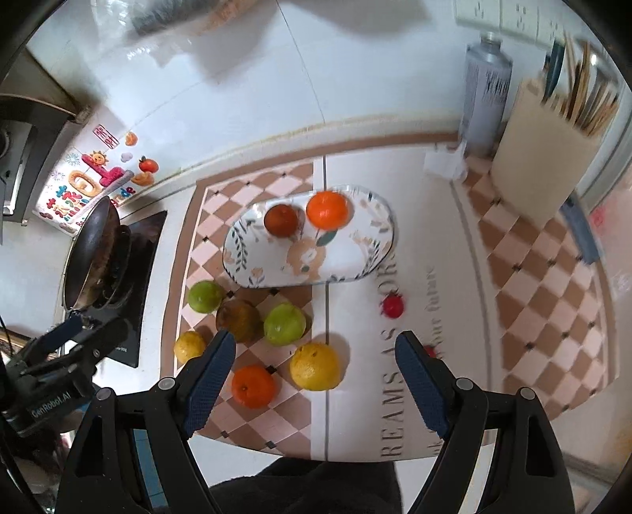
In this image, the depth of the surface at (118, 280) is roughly 443 millimetres.
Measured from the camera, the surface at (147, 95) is 301 millimetres away.
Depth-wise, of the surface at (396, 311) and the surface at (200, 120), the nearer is the surface at (396, 311).
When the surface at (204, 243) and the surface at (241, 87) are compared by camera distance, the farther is the surface at (204, 243).
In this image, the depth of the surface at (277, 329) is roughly 308 millimetres.
